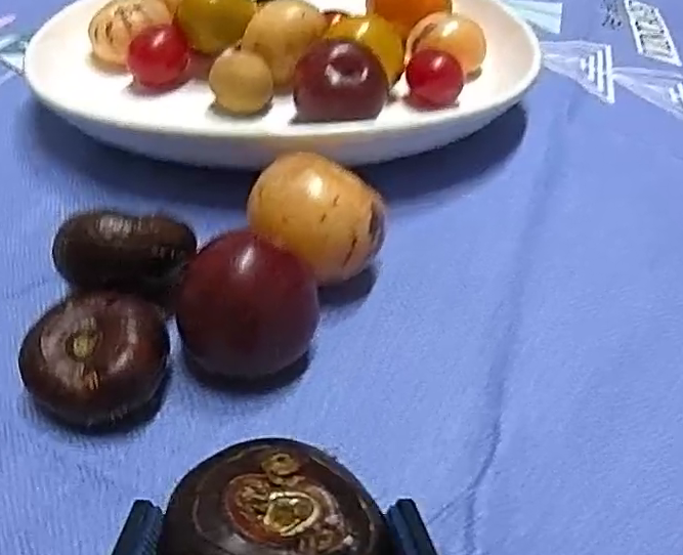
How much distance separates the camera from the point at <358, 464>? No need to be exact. 16 centimeters
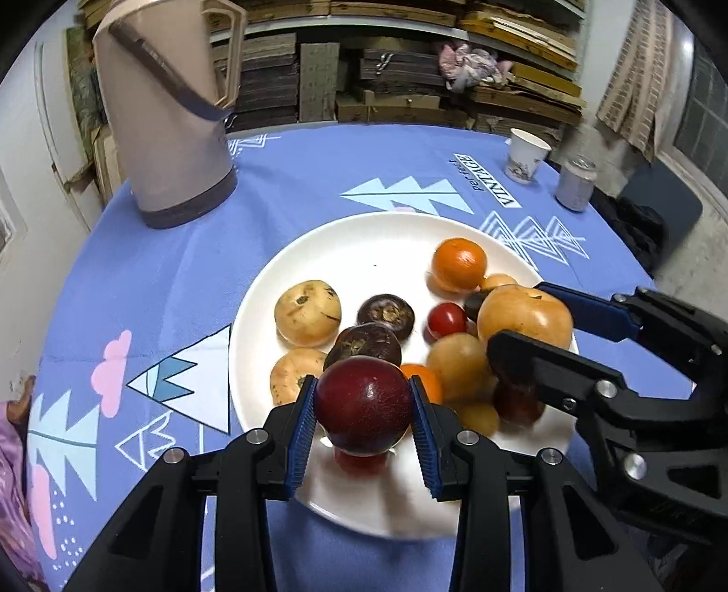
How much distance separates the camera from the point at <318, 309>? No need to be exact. 18 centimeters
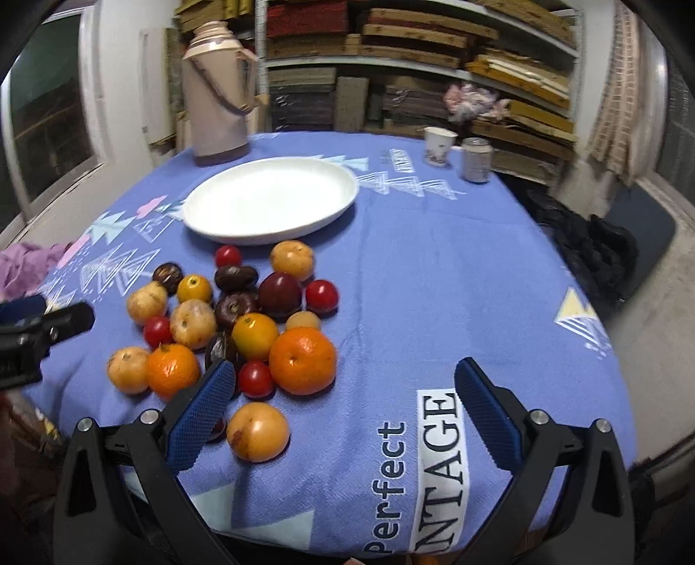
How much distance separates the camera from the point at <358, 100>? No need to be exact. 124 centimeters
